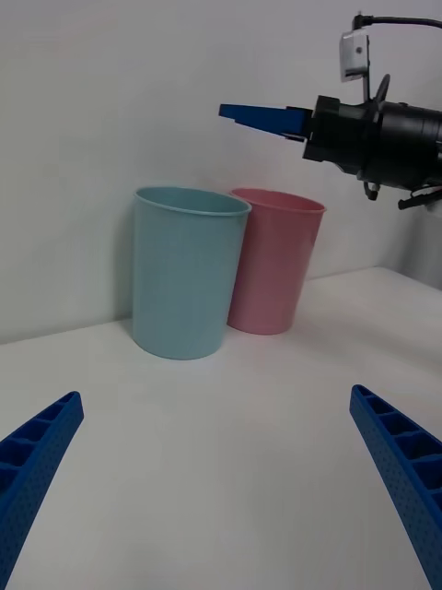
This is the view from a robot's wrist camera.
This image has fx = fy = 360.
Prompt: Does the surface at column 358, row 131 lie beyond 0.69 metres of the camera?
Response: no

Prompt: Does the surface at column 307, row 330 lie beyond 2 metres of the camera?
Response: no

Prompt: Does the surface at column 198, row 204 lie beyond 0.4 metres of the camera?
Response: yes

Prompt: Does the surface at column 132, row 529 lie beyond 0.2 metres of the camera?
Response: yes

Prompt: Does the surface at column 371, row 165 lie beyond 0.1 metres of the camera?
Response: yes

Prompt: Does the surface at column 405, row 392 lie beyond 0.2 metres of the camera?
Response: yes

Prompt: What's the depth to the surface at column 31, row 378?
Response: Approximately 0.423 metres.

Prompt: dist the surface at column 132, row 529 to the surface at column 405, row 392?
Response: They're about 0.394 metres apart.

